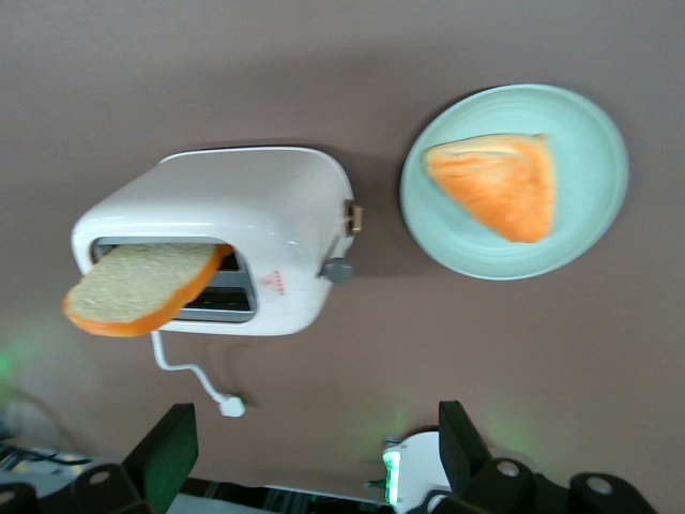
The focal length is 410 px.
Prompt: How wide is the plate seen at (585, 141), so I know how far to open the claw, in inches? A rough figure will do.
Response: 8 in.

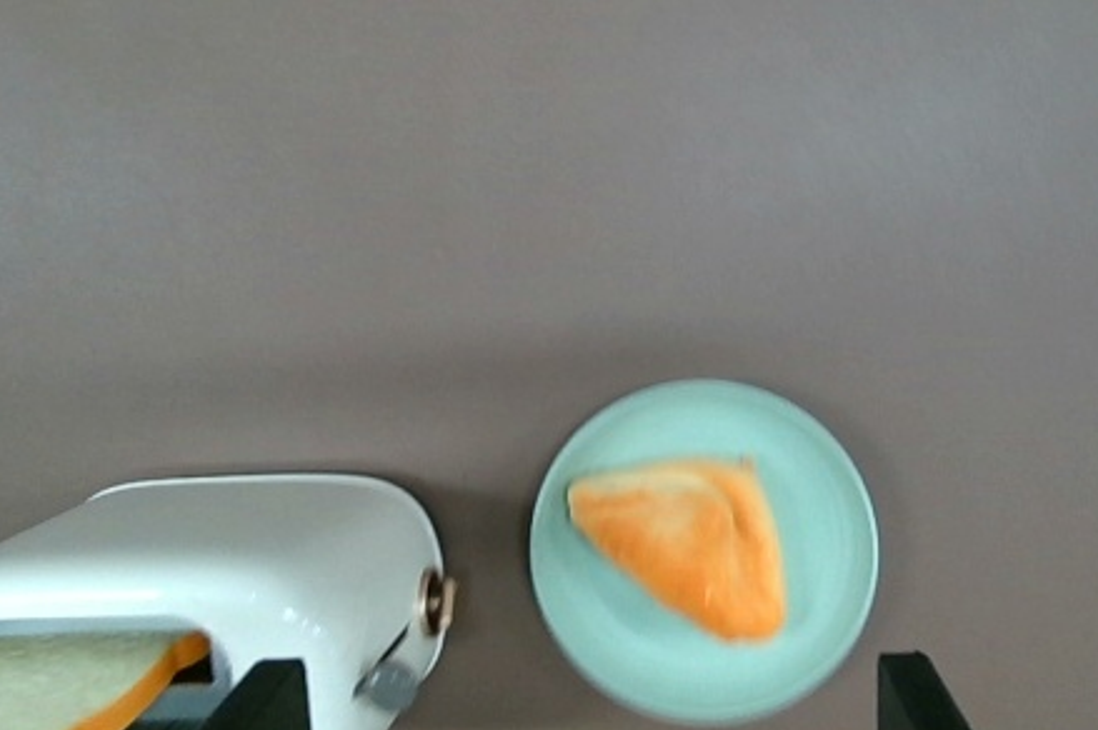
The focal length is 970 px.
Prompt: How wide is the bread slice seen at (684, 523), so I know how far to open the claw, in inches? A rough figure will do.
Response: 4 in.

